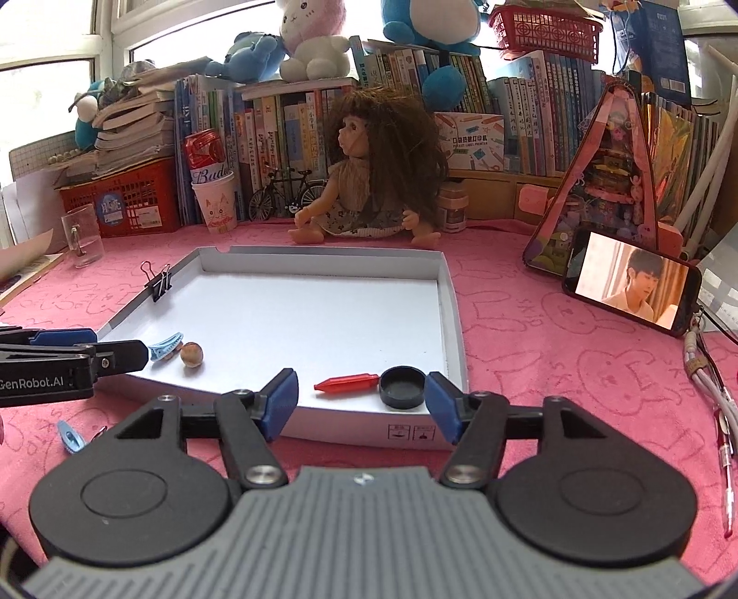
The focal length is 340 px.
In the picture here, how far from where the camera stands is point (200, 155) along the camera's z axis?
18.93 inches

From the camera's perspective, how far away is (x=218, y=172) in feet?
1.665

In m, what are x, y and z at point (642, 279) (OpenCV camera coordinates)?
(0.297, -0.015, 0.278)

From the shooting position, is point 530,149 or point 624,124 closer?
point 624,124

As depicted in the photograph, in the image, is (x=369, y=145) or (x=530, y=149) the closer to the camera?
(x=369, y=145)

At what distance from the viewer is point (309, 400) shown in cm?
22.8

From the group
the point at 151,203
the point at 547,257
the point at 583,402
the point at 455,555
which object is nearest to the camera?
the point at 455,555

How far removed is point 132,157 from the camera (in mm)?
516

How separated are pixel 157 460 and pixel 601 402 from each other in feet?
0.882

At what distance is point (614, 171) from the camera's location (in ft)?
0.956

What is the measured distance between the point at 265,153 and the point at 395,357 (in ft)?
1.575

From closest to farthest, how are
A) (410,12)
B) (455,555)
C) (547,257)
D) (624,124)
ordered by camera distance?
(455,555) → (624,124) → (547,257) → (410,12)

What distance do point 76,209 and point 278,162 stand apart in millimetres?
403

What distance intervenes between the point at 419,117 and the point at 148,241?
0.526 metres

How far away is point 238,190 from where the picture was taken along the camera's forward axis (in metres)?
0.592

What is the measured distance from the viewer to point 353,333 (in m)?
0.292

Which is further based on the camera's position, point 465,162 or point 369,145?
point 465,162

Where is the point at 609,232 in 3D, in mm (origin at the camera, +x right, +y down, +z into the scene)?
(268, -67, 303)

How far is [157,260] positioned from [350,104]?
368 mm

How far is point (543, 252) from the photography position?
375 millimetres

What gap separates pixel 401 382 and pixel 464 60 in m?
0.546

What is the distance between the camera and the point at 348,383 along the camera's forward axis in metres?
0.229

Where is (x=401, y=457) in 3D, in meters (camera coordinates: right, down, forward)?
(0.022, 0.096, 0.186)
